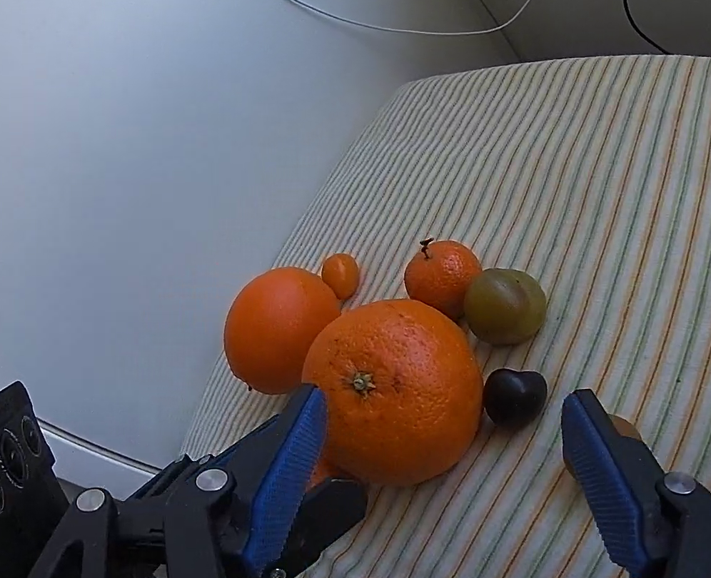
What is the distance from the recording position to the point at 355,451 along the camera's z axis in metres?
0.149

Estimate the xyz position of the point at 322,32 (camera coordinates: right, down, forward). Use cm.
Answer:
(-4.0, -23.2, 35.4)

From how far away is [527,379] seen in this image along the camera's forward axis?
5.87 inches

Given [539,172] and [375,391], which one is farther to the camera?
[539,172]

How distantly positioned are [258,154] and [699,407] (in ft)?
1.149

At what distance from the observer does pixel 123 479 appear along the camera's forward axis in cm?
33.7

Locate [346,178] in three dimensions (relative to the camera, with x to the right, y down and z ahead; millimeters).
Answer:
(-9, -90, 356)

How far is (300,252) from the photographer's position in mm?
352

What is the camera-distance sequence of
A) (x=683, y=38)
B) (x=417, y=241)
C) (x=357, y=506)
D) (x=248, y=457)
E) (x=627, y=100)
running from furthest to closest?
(x=683, y=38) → (x=417, y=241) → (x=627, y=100) → (x=357, y=506) → (x=248, y=457)

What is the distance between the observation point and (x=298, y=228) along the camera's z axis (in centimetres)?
37.5

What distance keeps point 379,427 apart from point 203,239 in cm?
25.8

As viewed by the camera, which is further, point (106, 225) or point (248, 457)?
point (106, 225)

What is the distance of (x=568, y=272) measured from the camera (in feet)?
0.566

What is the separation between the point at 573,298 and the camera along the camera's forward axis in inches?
6.49

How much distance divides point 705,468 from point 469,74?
316mm

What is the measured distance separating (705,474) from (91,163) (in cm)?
39.4

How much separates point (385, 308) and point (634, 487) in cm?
11.2

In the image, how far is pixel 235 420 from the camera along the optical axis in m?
0.299

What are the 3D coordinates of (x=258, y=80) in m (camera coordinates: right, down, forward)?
(-0.088, -0.173, 0.338)

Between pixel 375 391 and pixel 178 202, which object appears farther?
pixel 178 202

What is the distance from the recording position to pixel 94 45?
0.839ft

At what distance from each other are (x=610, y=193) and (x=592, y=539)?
0.482 feet

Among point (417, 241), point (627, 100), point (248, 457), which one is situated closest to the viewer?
point (248, 457)
